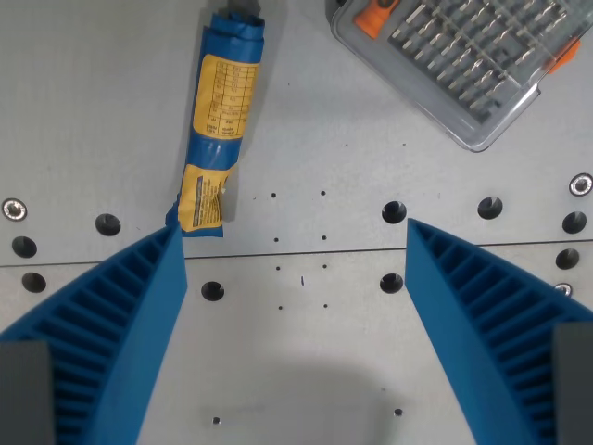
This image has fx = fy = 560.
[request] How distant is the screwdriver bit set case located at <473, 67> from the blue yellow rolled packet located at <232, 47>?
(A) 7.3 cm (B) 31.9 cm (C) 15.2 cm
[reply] C
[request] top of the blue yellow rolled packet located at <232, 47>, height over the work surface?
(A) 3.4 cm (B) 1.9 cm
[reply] A
